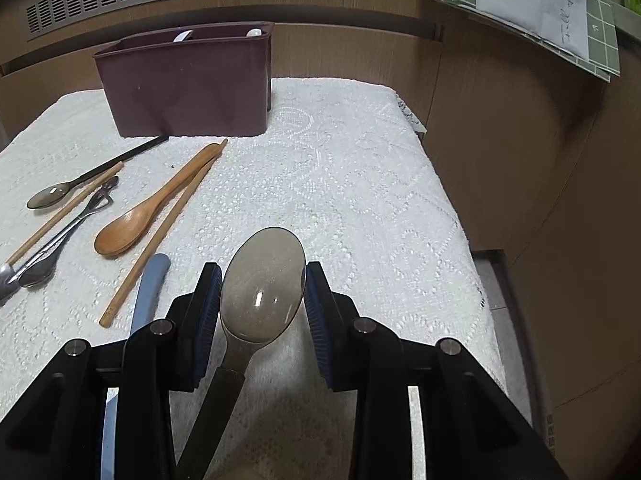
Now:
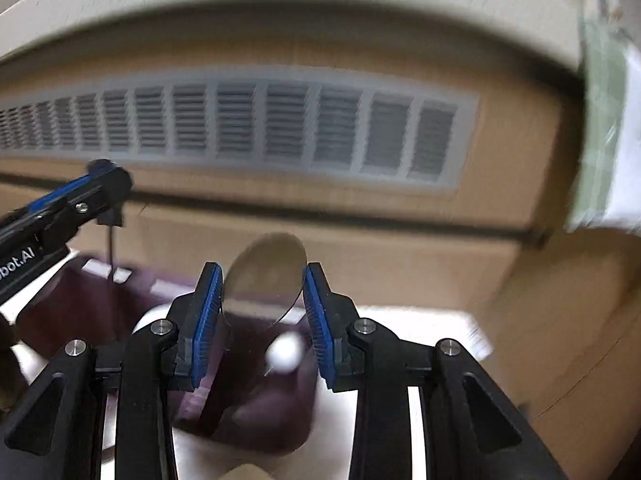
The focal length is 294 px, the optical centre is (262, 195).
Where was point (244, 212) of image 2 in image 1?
[227, 18]
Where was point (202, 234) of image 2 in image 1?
hidden
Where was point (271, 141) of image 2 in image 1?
out of view
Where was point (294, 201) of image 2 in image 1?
[256, 5]
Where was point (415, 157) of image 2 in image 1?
out of view
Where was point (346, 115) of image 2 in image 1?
out of view
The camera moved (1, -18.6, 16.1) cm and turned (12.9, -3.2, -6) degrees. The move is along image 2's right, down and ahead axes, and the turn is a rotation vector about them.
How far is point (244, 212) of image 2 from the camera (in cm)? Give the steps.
In image 1: (227, 18)
Lens distortion: too large to triangulate
Estimated depth ~ 25.6 cm
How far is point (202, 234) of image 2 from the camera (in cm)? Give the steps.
In image 1: hidden, so can't triangulate
Estimated depth ~ 27.6 cm
